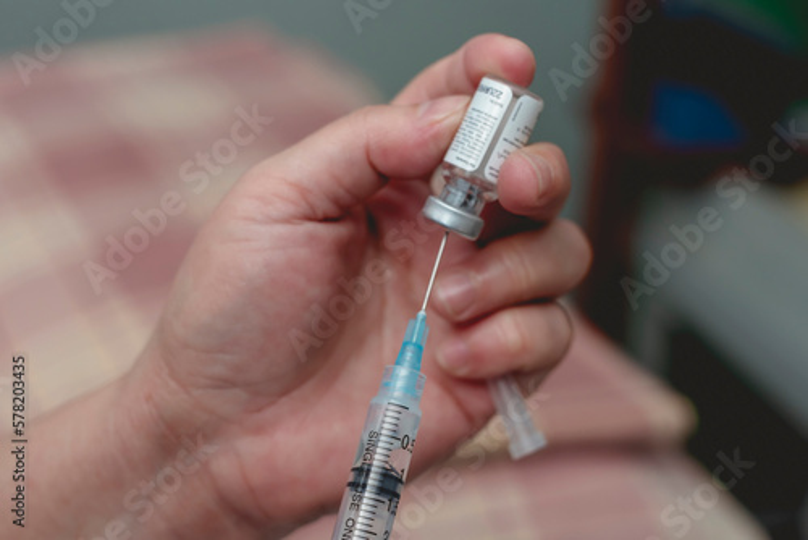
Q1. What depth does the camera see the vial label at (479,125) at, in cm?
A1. roughly 26.4 centimeters

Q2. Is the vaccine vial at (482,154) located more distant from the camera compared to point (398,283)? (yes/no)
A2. no

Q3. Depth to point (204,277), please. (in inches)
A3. roughly 11.7 inches

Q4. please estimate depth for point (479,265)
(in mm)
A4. roughly 298 millimeters

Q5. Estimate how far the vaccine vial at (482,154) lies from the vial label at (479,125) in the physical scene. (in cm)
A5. roughly 0.6 centimeters

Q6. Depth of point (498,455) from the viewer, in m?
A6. roughly 0.389 meters

